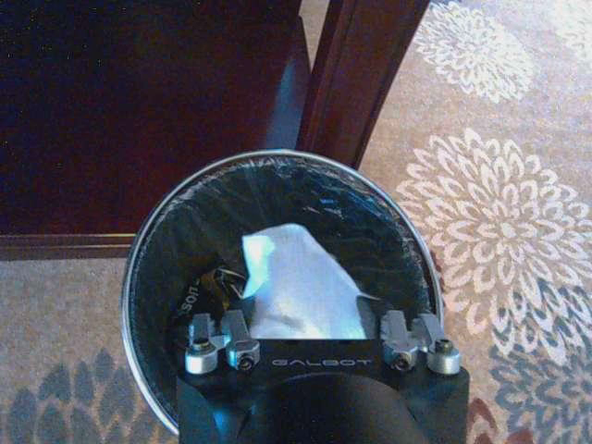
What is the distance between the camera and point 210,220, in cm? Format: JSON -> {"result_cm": 32.0}
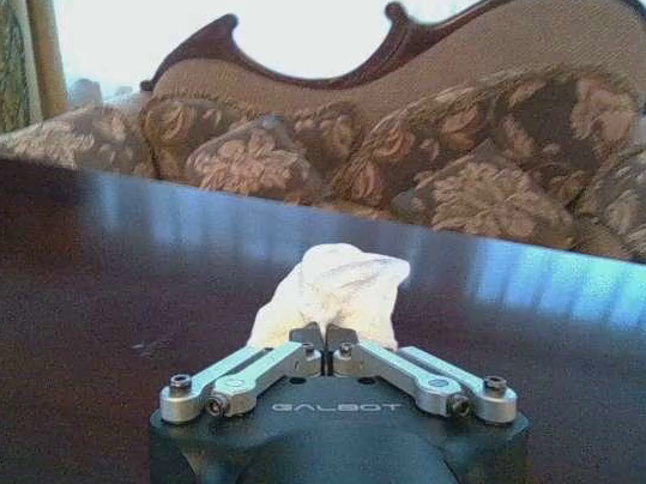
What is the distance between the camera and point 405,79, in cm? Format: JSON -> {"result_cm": 152.2}
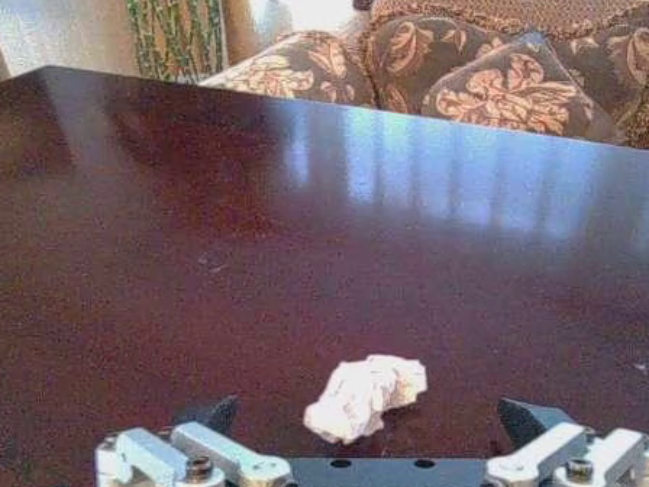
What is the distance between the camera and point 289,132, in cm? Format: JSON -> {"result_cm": 47.5}
